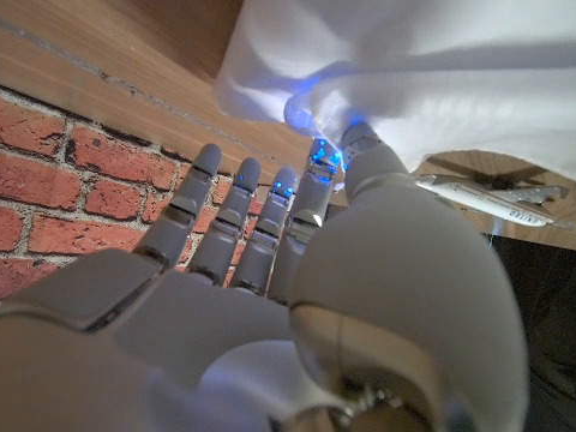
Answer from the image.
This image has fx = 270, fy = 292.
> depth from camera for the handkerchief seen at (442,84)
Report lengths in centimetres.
10.7 centimetres
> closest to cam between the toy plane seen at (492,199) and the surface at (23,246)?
The toy plane seen at (492,199)
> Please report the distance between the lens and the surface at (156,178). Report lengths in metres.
0.507 metres
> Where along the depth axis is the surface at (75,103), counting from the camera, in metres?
0.330 metres
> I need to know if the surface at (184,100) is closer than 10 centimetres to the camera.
No
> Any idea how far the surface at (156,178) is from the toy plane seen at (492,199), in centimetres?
50.8 centimetres
